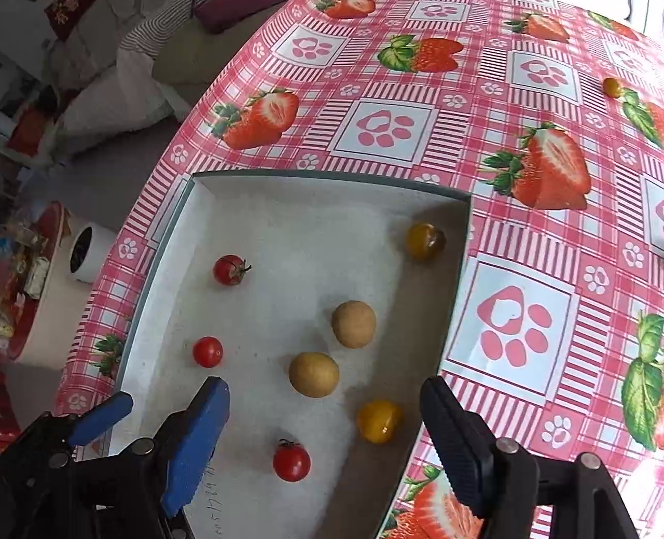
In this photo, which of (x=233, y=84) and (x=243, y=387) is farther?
(x=233, y=84)

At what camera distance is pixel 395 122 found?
0.23 m

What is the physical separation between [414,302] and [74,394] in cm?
29.1

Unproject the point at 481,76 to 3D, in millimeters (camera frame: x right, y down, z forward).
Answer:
(133, -176, 226)

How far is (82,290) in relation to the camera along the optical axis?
934 millimetres

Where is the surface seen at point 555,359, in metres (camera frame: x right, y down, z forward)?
(0.125, 0.047, 0.141)

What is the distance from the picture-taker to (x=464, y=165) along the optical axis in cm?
20.2

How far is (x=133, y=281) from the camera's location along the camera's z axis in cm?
23.8

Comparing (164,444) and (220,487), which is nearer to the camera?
(164,444)

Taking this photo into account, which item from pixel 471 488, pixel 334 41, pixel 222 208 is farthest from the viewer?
pixel 334 41

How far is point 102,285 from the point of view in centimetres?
21.2

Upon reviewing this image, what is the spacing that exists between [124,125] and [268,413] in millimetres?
1649

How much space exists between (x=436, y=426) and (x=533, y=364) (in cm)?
9.7

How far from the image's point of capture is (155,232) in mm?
247

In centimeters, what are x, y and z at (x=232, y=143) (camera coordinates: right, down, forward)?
(-9.3, -12.1, 27.5)

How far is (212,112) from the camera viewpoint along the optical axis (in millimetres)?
262

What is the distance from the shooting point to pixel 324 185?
19.8cm

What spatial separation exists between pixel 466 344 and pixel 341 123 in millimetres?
200

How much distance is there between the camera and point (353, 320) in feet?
0.53

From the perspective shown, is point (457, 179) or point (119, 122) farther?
point (119, 122)

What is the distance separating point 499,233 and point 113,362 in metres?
0.32

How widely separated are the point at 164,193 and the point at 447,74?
272 millimetres

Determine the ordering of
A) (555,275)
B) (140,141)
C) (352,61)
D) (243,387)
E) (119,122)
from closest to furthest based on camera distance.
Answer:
(555,275)
(243,387)
(352,61)
(119,122)
(140,141)
